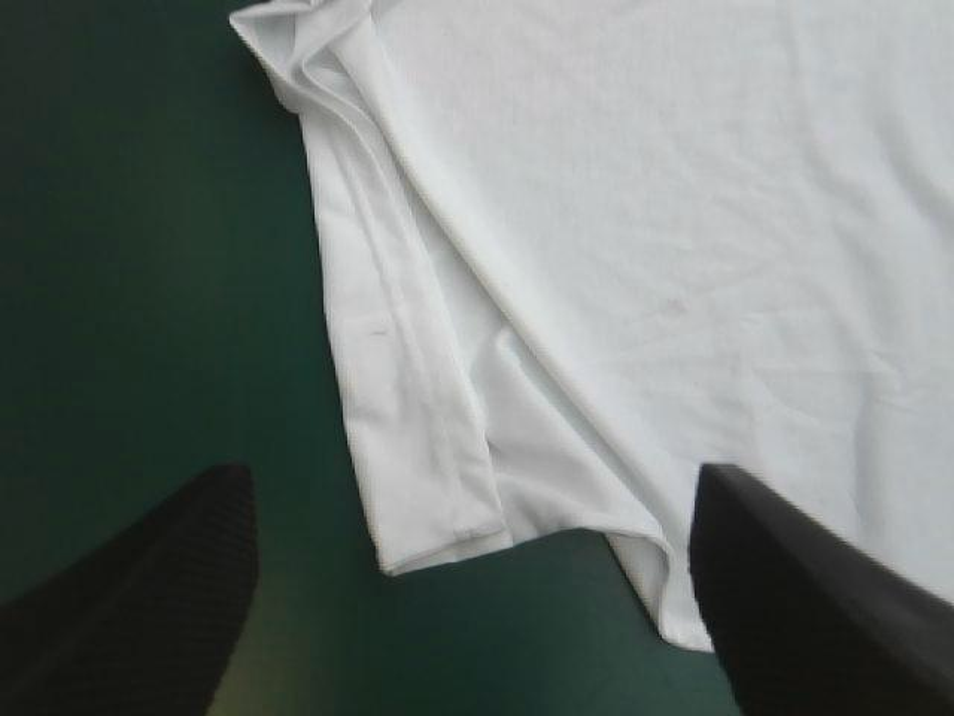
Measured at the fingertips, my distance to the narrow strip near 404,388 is 25 cm.
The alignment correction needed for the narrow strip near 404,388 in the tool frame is 3 cm to the left and 9 cm down.
